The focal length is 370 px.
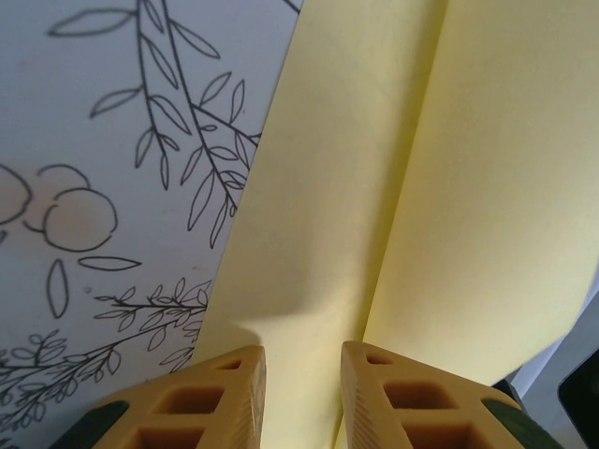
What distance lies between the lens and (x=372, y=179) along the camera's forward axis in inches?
3.58

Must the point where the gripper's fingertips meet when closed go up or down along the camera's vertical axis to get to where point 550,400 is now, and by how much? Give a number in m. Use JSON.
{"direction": "down", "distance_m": 0.276}

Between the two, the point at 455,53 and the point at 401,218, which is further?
the point at 401,218

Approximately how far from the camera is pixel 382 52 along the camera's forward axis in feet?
0.23

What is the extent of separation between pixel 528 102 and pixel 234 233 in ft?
0.24

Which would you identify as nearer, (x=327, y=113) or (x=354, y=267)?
(x=327, y=113)

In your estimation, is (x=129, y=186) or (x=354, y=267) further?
(x=354, y=267)

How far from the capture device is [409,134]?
9.3 cm

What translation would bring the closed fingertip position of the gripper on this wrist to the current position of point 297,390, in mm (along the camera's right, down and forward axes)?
(-1, 20, 29)

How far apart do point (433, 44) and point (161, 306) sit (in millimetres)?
79

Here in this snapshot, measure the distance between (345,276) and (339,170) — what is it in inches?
1.48

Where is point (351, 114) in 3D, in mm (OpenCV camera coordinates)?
(11, -22, 74)

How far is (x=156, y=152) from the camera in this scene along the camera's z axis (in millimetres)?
51

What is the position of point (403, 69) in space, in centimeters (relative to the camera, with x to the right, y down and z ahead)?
(2.3, -3.3, 7.9)

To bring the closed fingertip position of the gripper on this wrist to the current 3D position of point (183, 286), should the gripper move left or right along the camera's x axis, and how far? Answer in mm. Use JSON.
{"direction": "left", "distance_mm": 22}

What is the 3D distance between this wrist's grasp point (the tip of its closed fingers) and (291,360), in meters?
0.02

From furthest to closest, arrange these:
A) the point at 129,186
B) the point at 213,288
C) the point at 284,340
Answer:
the point at 284,340 > the point at 213,288 > the point at 129,186

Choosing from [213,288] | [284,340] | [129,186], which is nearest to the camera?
[129,186]

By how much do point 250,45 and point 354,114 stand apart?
0.03 metres

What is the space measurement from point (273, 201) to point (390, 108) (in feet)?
0.12

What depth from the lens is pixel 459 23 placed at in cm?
8.1

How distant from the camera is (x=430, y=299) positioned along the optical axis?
0.363 ft

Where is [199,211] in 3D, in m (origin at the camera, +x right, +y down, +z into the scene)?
(-0.016, -0.002, 0.061)

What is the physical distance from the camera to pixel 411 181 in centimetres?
10.2

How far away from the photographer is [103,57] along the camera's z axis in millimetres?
41

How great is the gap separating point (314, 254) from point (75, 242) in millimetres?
53

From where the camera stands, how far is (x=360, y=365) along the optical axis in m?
0.08
